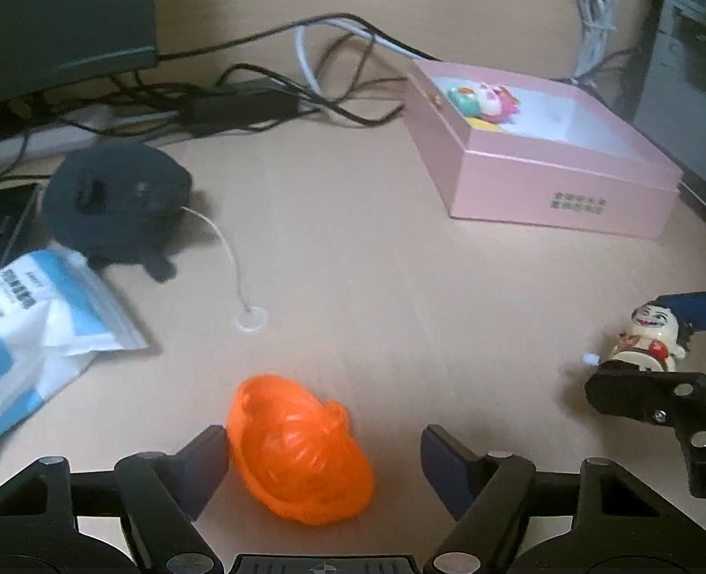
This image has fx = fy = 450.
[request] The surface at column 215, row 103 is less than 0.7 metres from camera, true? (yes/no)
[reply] yes
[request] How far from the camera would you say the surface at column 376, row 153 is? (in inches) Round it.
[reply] 15
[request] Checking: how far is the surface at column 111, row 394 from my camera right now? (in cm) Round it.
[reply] 18
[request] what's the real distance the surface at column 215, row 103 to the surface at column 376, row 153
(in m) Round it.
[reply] 0.16
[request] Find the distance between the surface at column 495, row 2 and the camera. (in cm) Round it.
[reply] 42
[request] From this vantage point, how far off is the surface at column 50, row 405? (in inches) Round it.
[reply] 7
